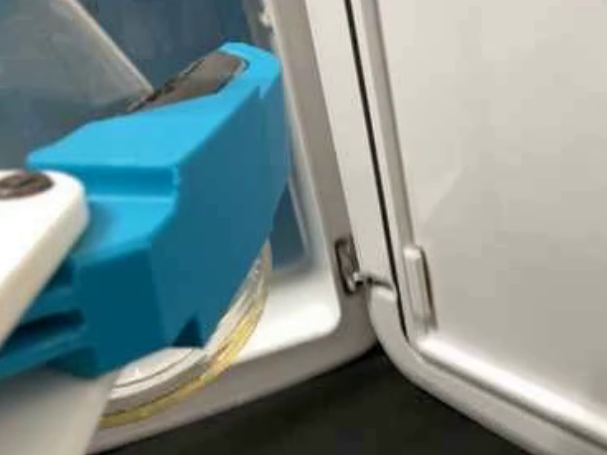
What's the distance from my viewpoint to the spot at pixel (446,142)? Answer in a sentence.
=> It's 10.7 inches away.
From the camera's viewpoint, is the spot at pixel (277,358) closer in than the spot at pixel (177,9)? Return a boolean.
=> true
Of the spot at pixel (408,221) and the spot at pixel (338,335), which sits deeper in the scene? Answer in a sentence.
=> The spot at pixel (338,335) is deeper.
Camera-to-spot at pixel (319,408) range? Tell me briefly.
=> Estimated at 14.5 inches.
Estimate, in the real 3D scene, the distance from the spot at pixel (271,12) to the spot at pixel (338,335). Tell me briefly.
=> Approximately 6.6 inches.
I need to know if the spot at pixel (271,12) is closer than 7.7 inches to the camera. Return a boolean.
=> false
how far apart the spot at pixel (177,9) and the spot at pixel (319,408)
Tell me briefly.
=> roughly 11.6 inches
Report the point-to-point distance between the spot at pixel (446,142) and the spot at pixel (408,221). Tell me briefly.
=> ~2.0 inches
